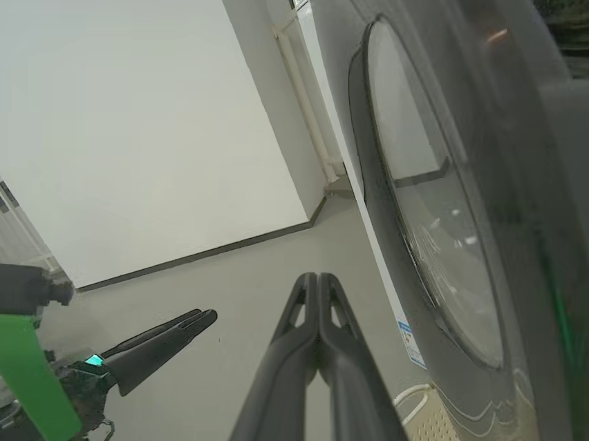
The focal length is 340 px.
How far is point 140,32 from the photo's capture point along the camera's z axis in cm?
153.6

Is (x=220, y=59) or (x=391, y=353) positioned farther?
(x=220, y=59)

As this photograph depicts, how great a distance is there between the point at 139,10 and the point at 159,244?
3.701 ft

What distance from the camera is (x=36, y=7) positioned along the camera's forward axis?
5.121 feet

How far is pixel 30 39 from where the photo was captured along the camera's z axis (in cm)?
164.0

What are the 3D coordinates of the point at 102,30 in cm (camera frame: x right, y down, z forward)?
(-88.7, -88.4, 157.4)

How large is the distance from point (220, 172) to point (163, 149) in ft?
1.03

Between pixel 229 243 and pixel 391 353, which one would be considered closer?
pixel 391 353

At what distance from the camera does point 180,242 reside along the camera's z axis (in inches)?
72.48

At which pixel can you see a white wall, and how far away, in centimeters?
(107, 117), 171.7 centimeters

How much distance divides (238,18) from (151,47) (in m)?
0.42

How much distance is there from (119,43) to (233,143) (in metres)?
0.69

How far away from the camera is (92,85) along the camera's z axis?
168.3 centimetres

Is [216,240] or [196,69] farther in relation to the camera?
[216,240]

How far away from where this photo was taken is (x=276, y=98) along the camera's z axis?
1.66 m

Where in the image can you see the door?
(556, 255)

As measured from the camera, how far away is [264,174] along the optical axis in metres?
1.66

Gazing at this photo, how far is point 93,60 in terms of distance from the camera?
5.381 feet

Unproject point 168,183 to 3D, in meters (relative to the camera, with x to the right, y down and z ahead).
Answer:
(-0.651, -0.188, 1.772)
